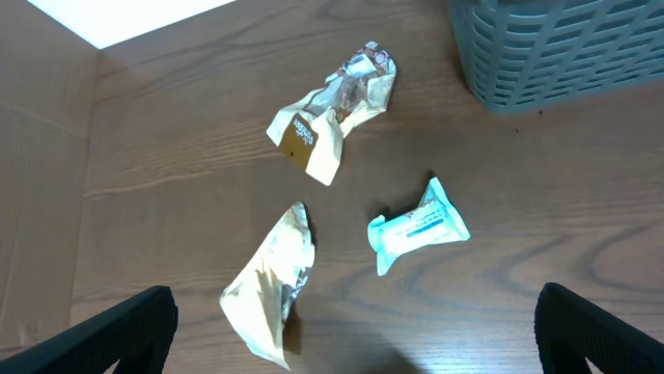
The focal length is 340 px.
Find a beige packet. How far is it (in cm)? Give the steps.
Pixel: (259, 296)
Endpoints: (250, 350), (281, 217)
Apparent span = sqrt((281 - 250)^2 + (350 - 217)^2) = 137 px
Physical span ≈ 18.1 cm
Depth = focal length * physical span / apparent span = 340 * 18.1 / 137 = 44.9 cm
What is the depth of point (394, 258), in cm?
42.8
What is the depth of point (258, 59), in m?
0.60
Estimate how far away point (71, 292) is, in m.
0.60
